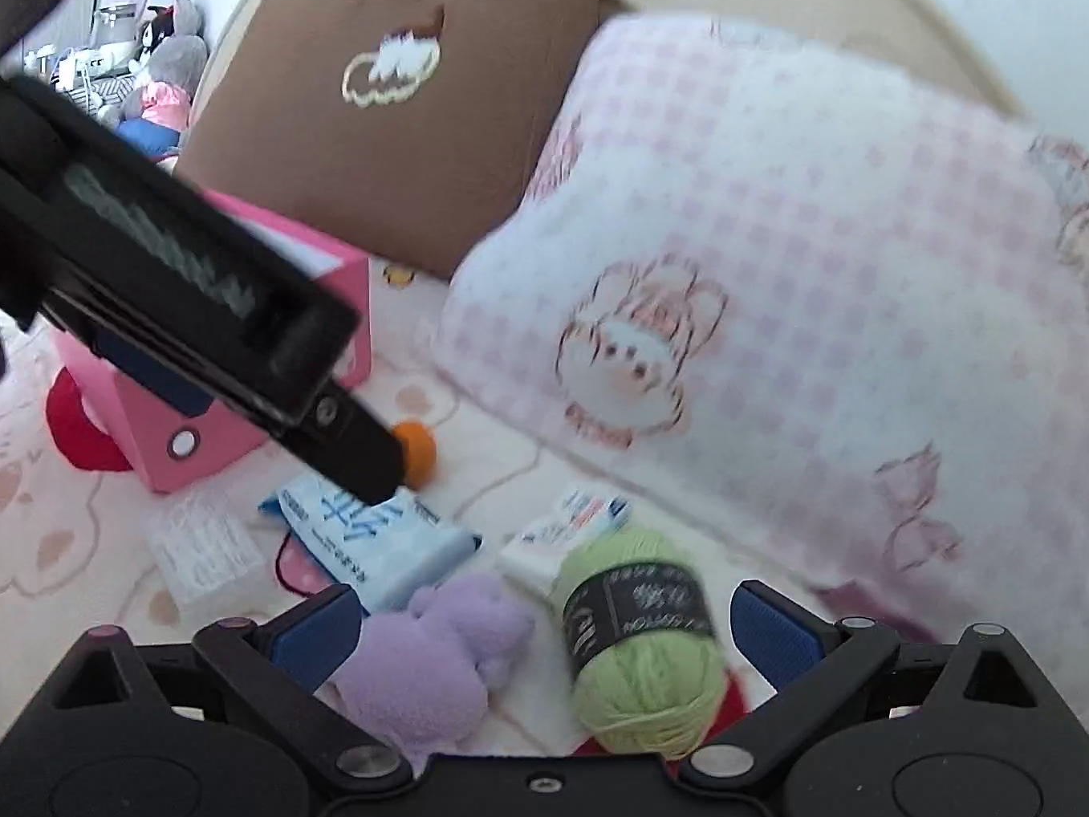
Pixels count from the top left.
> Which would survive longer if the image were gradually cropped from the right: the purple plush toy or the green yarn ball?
The purple plush toy.
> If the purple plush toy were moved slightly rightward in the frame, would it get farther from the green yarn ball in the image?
No.
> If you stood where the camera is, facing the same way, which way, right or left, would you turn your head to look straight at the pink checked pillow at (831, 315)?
Right.
